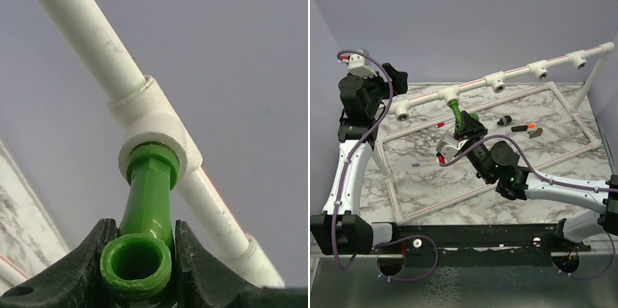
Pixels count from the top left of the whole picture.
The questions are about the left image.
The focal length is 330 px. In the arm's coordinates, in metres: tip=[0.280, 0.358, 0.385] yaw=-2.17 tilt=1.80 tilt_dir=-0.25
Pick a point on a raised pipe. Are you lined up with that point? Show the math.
Raised pipe: at (81, 32)
Where the gripper would land if lowered vertically: (147, 228)
Gap right in the picture ≈ -0.086 m
Gap up in the picture ≈ 0.064 m
Picture right, in the arm's axes = (cos(yaw), sin(yaw)) = (cos(-2.17), sin(-2.17)) = (-0.564, -0.826)
Picture up, in the arm's axes = (-sin(yaw), cos(yaw)) = (0.826, -0.564)
Move = gap right × picture right + gap up × picture up = -0.086 × (-0.564, -0.826) + 0.064 × (0.826, -0.564) = (0.101, 0.035) m
Target = tip + move = (0.280, 0.358) + (0.101, 0.035) = (0.381, 0.393) m
Distance to move = √(0.101² + 0.035²) = 0.107 m
Lined up (within 0.02 m)? 0.107 ≥ 0.02, so no
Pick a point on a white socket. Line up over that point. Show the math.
White socket: at (156, 137)
Where the gripper would land if lowered vertically: (147, 228)
Gap right in the picture ≈ -0.022 m (measured parallel to the ground, though from here the point appears right of the landing spot)
Gap up in the picture ≈ 0.043 m
Picture right, in the arm's axes = (cos(yaw), sin(yaw)) = (cos(-2.17), sin(-2.17)) = (-0.564, -0.826)
Picture up, in the arm's axes = (-sin(yaw), cos(yaw)) = (0.826, -0.564)
Move = gap right × picture right + gap up × picture up = -0.022 × (-0.564, -0.826) + 0.043 × (0.826, -0.564) = (0.048, -0.006) m
Target = tip + move = (0.280, 0.358) + (0.048, -0.006) = (0.328, 0.352) m
Distance to move = √(0.048² + (-0.006)²) = 0.048 m
Lined up before moving (within 0.02 m)? 0.048 ≥ 0.02, so no
